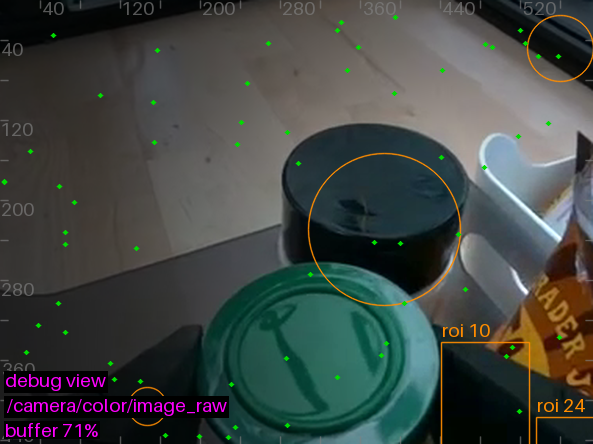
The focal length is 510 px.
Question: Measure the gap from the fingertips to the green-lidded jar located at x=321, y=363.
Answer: 1.6cm.

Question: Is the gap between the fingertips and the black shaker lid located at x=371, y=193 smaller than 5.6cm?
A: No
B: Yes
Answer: B

